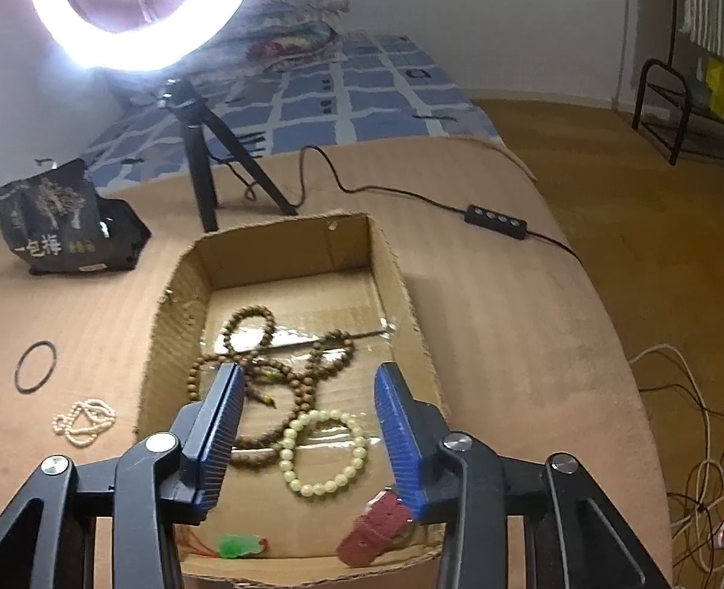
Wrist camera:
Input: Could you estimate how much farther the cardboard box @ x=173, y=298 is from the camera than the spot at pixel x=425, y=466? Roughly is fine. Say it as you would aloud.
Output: One hundred eighty-eight millimetres
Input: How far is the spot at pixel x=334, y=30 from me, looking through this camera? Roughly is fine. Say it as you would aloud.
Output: Eight hundred forty-nine millimetres
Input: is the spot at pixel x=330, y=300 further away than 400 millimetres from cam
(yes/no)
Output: No
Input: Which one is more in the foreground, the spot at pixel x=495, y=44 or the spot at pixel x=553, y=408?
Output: The spot at pixel x=553, y=408
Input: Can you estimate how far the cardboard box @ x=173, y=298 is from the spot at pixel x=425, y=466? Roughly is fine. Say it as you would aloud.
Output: Two hundred fifty-two millimetres
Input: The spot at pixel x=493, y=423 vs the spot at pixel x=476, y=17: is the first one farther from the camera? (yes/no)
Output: No
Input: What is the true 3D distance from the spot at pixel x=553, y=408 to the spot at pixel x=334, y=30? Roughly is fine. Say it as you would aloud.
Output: One thousand forty-three millimetres
